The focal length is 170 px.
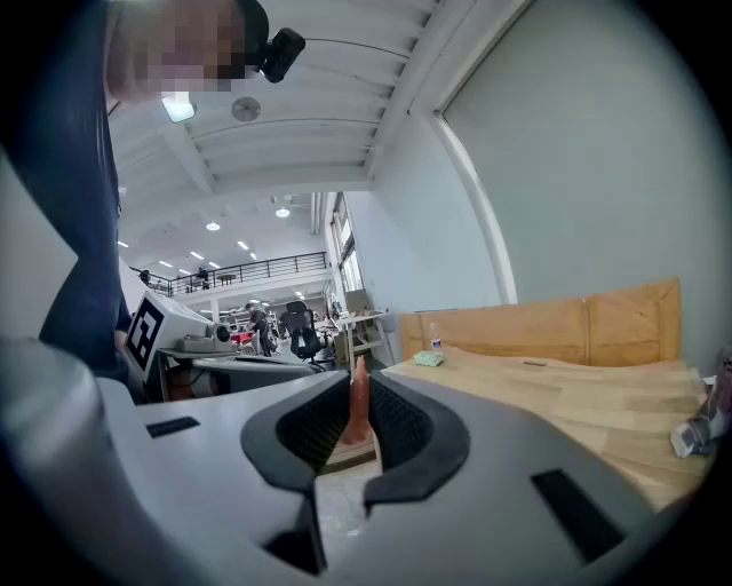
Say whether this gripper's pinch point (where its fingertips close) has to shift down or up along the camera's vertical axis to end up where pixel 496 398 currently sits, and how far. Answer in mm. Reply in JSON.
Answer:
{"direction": "down", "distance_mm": 350}

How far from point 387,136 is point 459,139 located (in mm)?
818

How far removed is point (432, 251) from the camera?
1.357m

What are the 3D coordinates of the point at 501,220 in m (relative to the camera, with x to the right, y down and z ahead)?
(0.871, -0.443, 0.902)

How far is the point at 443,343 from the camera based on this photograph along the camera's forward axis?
51.13 inches

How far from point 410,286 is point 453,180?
3.601ft

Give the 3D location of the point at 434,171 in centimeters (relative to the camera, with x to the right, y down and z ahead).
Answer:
(52.0, -90.3, 112.3)

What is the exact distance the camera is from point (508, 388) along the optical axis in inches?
19.92

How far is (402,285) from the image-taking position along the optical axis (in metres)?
1.971

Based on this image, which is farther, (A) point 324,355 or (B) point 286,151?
(A) point 324,355

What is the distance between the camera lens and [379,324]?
2.058 m

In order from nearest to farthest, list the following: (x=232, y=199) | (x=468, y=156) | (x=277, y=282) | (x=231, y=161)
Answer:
(x=468, y=156)
(x=231, y=161)
(x=232, y=199)
(x=277, y=282)

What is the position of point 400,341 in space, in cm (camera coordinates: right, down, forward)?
(41.6, 62.6, 199.3)

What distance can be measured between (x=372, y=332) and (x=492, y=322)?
7.137 ft

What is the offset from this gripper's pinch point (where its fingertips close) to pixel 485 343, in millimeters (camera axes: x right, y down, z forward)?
(750, 288, 819)

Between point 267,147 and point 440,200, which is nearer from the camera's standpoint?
point 440,200

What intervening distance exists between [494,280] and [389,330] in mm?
1807

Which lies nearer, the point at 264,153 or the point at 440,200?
the point at 440,200

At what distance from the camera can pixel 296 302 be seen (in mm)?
2550

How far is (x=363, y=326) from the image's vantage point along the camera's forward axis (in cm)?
313.4

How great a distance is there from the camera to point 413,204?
4.835 ft

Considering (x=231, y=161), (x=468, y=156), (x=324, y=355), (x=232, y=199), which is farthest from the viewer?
(x=324, y=355)

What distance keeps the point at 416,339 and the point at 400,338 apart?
1.114 feet

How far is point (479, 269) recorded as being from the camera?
95.1cm

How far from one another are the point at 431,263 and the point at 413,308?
23.30 inches

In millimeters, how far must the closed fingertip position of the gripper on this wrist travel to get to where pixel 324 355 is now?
3558

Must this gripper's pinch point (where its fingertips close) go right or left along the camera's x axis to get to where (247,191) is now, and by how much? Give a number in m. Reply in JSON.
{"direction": "left", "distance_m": 1.366}
